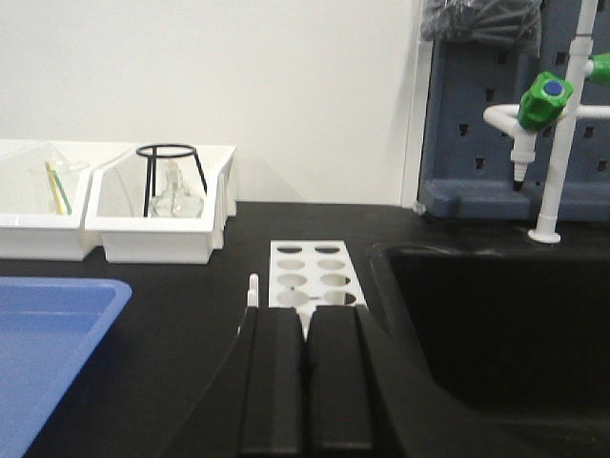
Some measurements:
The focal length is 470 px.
Prompt: Now determine: the surface at (117, 186) or the surface at (98, 371), which is farther from the camera? Reply in plain English.
Response: The surface at (117, 186) is further away.

Prompt: Now determine: the surface at (170, 407) or the surface at (121, 161), which is farther from the camera? Reply in plain English.
Response: The surface at (121, 161) is further away.

Prompt: I need the actual distance from the surface at (266, 43) to the surface at (117, 186), not the on-screen one. Roughly is fine. Reply in plain English.
Response: It comes to 34 centimeters.

Prompt: How far is the surface at (492, 185) from me, looking through this camera? Roughly is fine. Reply in plain English.
Response: It's 80 centimeters away.

Prompt: Report the depth value at the surface at (568, 209). Roughly is fine. Reply in plain English.
Response: Its depth is about 74 centimeters.

Prompt: The surface at (170, 407) is how far from the surface at (98, 371)? Roughly is fine. Reply in plain English.
Response: My estimate is 8 centimeters.

